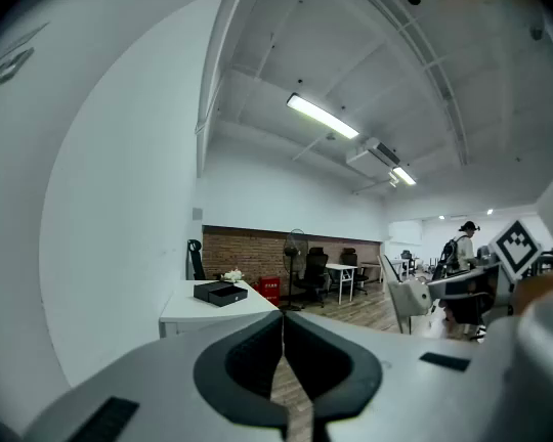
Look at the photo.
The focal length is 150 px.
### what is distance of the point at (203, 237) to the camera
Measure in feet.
Approx. 8.5 feet.

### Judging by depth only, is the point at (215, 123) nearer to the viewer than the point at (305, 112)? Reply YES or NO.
NO.

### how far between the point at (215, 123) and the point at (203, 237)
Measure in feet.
Approx. 6.8 feet.

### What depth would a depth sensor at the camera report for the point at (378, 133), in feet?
Approx. 8.5 feet.

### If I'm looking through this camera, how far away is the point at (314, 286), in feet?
Approx. 9.0 feet.

